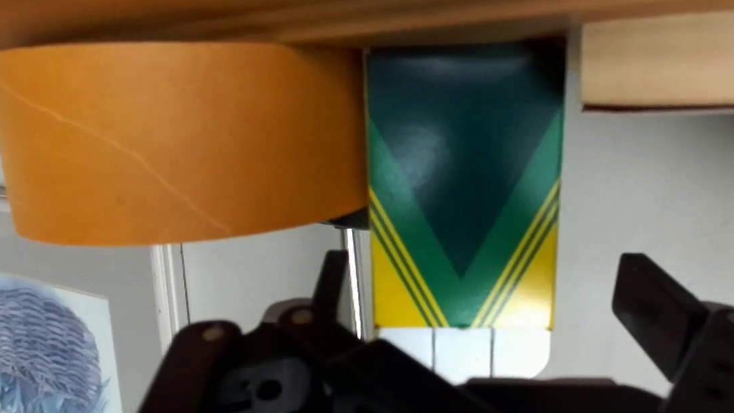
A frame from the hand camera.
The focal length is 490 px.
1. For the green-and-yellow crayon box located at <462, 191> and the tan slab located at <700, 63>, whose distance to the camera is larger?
green-and-yellow crayon box
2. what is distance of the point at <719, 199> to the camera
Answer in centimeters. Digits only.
29.6
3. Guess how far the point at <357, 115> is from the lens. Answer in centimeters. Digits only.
14.7
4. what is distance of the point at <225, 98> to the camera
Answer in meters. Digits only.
0.121
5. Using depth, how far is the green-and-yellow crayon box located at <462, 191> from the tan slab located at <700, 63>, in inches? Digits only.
2.6
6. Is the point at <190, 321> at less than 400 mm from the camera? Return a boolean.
false
